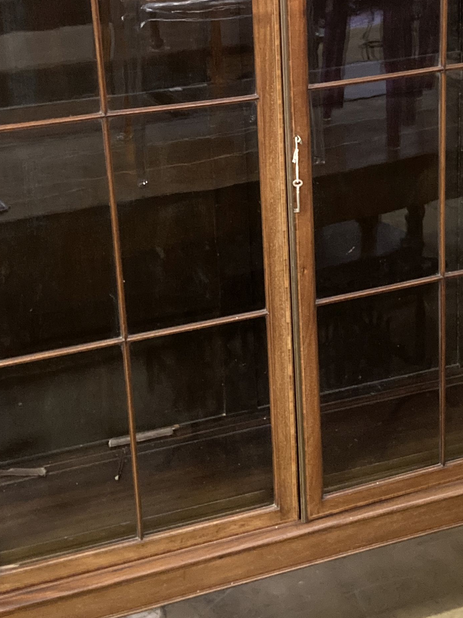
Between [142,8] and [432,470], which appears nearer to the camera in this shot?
[142,8]

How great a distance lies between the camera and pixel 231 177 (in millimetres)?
1673

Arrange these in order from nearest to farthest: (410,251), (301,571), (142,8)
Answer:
(142,8) < (410,251) < (301,571)

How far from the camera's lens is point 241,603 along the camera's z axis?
230 cm

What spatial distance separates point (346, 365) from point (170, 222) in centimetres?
41

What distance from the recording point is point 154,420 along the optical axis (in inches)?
71.6

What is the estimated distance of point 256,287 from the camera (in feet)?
5.67

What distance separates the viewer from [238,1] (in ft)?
5.06

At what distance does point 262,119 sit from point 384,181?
0.30 meters

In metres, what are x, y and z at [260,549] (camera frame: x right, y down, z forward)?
(0.05, 0.41, 1.84)

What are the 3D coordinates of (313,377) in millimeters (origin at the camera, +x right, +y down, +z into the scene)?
(139, 114, 1783)

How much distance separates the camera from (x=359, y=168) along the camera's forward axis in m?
1.76

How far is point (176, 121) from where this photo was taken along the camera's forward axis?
63.1 inches

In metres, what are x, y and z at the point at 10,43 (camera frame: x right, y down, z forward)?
(-0.33, -0.40, 1.53)

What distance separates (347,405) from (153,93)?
67 cm

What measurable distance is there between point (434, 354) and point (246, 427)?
38 cm

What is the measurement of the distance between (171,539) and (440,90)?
0.88 metres

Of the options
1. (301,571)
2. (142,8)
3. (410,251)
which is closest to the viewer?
(142,8)

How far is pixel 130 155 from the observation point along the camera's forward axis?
1.61m

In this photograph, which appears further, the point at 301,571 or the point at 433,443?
the point at 301,571

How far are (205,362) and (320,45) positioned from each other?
57cm

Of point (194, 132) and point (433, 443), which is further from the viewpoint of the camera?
point (433, 443)

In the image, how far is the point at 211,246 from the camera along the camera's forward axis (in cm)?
174
